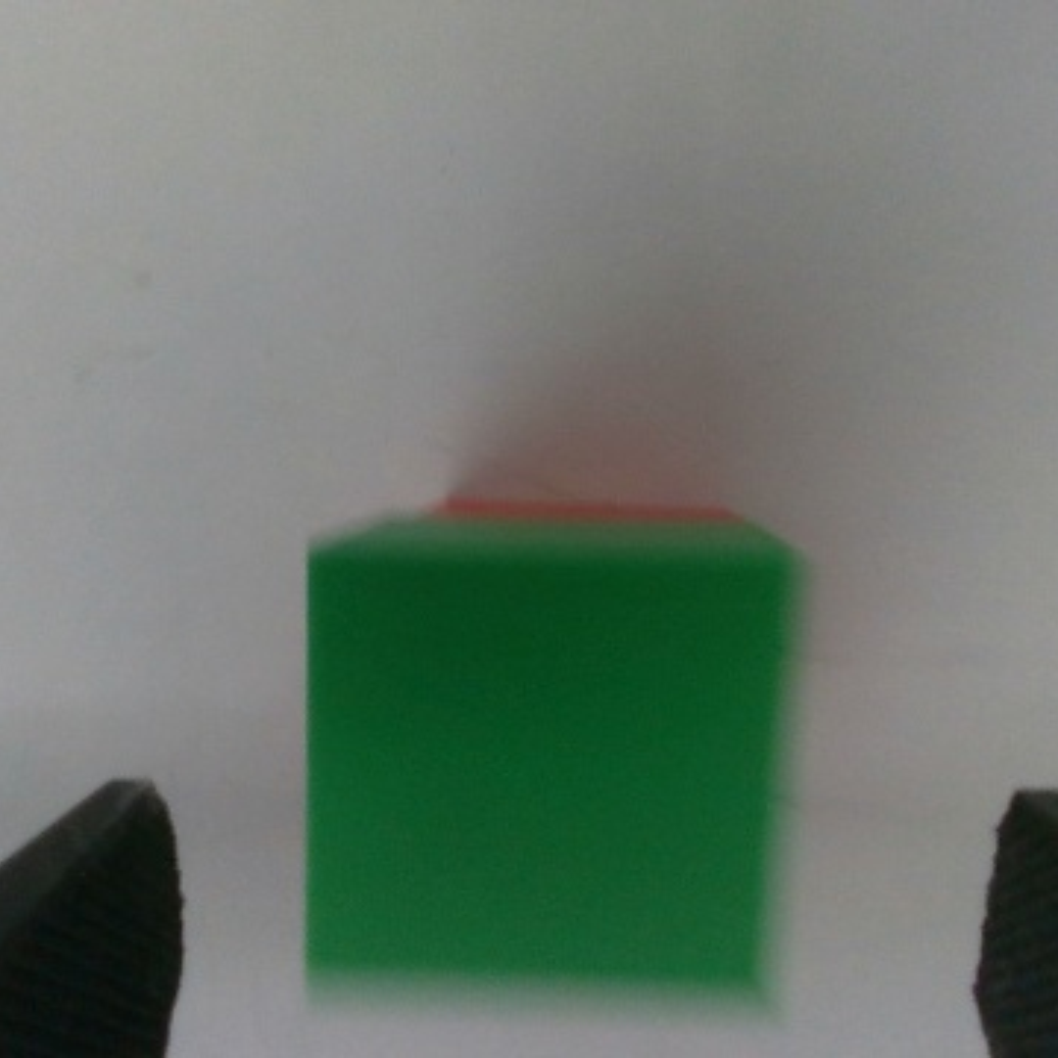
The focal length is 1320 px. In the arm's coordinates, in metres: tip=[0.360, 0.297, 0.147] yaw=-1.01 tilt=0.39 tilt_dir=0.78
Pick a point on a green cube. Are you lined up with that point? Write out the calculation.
Green cube: at (545, 753)
Going straight down, the gripper lands at: (576, 867)
Error right in the picture ≈ -0.003 m
Error up in the picture ≈ 0.011 m
Picture right, in the arm's axes = (cos(yaw), sin(yaw)) = (cos(-1.01), sin(-1.01)) = (0.532, -0.847)
Picture up, in the arm's axes = (-sin(yaw), cos(yaw)) = (0.847, 0.532)
Move = error right × picture right + error up × picture up = -0.003 × (0.532, -0.847) + 0.011 × (0.847, 0.532) = (0.008, 0.008) m
New position = tip + move = (0.360, 0.297) + (0.008, 0.008) = (0.368, 0.305) m
Length of the move = √(0.008² + 0.008²) = 0.011 m
Lined up (within 0.02 m)? 0.011 < 0.02, so yes
